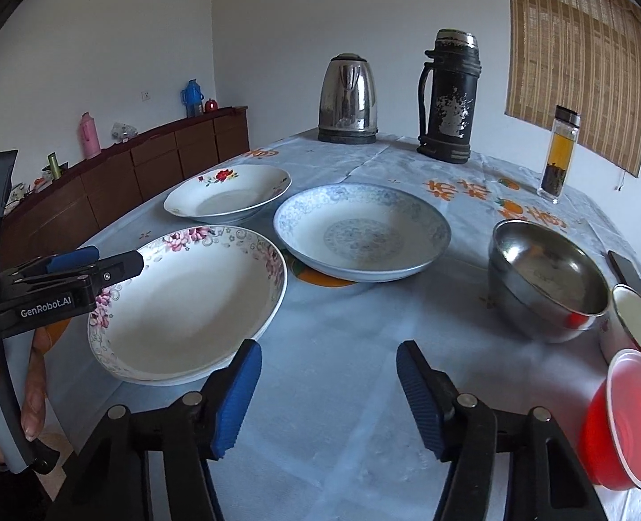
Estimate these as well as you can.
Q1. Can you measure the steel bowl at (x=548, y=275) to the surface at (x=298, y=125) in cm? (Use not visible if it's out of view.)
A1. About 227.6 centimeters apart.

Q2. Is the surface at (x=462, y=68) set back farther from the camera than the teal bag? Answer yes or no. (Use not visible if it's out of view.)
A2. not visible

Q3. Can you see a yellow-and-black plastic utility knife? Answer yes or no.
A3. No

